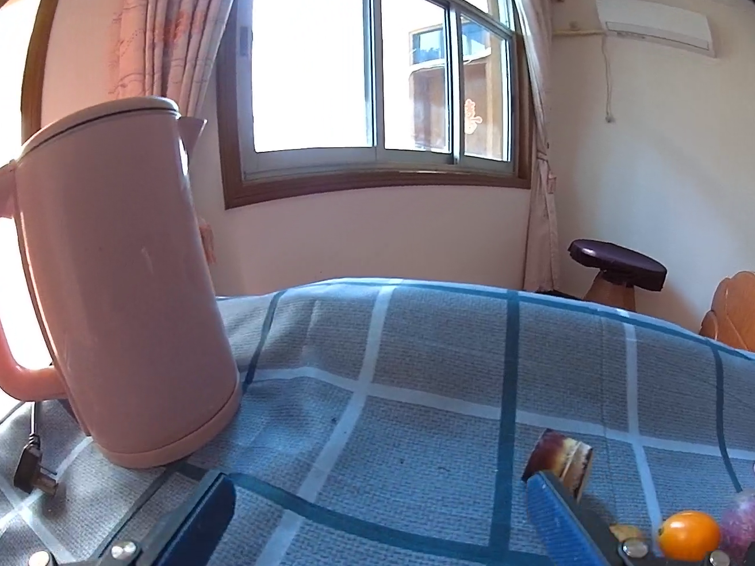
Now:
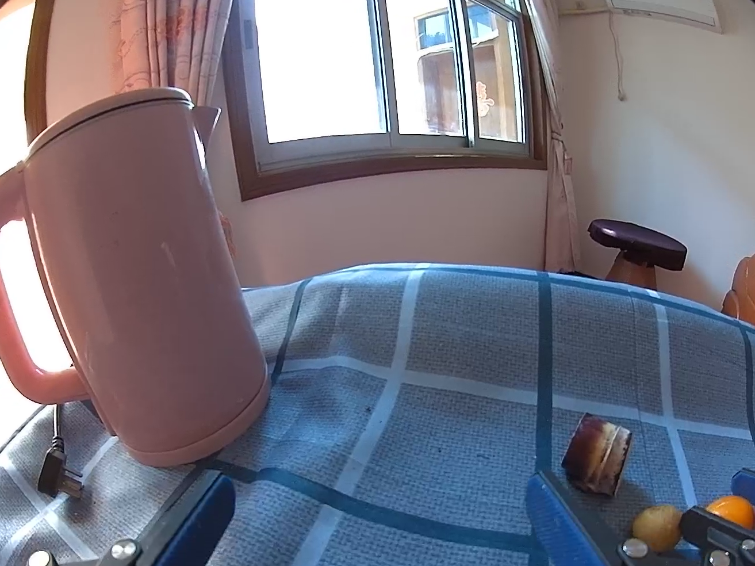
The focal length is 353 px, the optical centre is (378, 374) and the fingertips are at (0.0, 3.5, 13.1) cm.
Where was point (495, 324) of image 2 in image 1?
[462, 340]
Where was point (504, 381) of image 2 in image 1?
[468, 396]
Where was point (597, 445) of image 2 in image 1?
[557, 460]
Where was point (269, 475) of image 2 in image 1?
[236, 480]
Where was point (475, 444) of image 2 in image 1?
[437, 457]
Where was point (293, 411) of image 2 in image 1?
[262, 419]
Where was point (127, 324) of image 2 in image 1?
[105, 327]
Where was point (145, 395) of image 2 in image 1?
[119, 397]
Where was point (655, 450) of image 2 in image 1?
[619, 465]
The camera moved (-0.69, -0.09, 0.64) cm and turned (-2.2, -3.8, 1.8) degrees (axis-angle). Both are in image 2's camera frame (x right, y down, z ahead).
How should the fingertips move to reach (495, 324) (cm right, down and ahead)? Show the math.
Same point in image 1: (462, 340)
Lens distortion: small
With the camera's turn undone = (462, 340) rotated by (2.2, 3.8, -1.8) degrees = (486, 322)
Parallax in x = 486 - 495 = -9 px, too small to triangulate
Estimated depth ~ 24.4 cm
Right of the camera ~ 8.5 cm
Down from the camera ~ -3.6 cm
From the fingertips = (right, down, depth) - fingertips = (8.5, -3.6, 24.4) - (0.0, 3.5, 13.1) = (8.5, -7.1, 11.3) cm
If I closed now, would that point be between the fingertips? no
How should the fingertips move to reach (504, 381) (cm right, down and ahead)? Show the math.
Same point in image 1: (468, 396)
Lens distortion: too large to triangulate
Estimated depth ~ 22.8 cm
Right of the camera ~ 8.5 cm
Down from the camera ~ 0.5 cm
From the fingertips = (right, down, depth) - fingertips = (8.5, 0.5, 22.8) - (0.0, 3.5, 13.1) = (8.5, -3.0, 9.7) cm
If I closed now, would that point be between the fingertips? no
